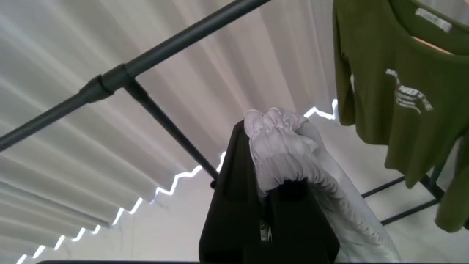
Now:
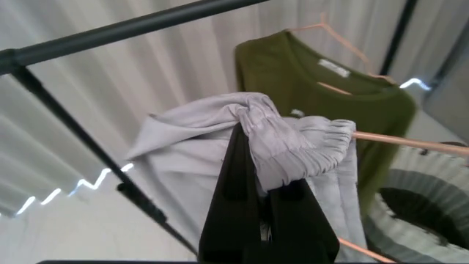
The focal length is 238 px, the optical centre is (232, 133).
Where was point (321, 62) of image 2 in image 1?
[419, 12]
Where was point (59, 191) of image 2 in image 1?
[141, 200]
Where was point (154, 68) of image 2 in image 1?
[210, 70]
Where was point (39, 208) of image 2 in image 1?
[129, 218]
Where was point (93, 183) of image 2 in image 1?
[169, 189]
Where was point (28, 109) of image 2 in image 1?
[109, 130]
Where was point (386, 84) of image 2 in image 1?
out of view
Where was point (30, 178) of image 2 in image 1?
[118, 191]
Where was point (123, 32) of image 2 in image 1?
[215, 24]
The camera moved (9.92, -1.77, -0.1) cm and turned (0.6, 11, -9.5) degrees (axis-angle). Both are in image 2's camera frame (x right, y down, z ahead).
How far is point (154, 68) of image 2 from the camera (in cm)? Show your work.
In image 1: (210, 70)
Lens distortion: small
Corrected for the turn = (210, 70) rotated by (-0.6, -11, 9.5) degrees = (174, 64)
Shift in x = 174 − 154 = 20 px
Pixels from centre = 174 − 232 = -58 px
Depth = (focal length × move right − pixels from centre × move ahead) ÷ shift = (238 × 9.92 − (-58) × (-0.1)) ÷ 20 = (2360.96 − 5.8) ÷ 20 = 2355.16 ÷ 20 = 117.8 cm
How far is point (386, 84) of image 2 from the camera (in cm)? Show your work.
In image 1: out of view, so can't triangulate
Depth by eye ≈ 44.2 cm
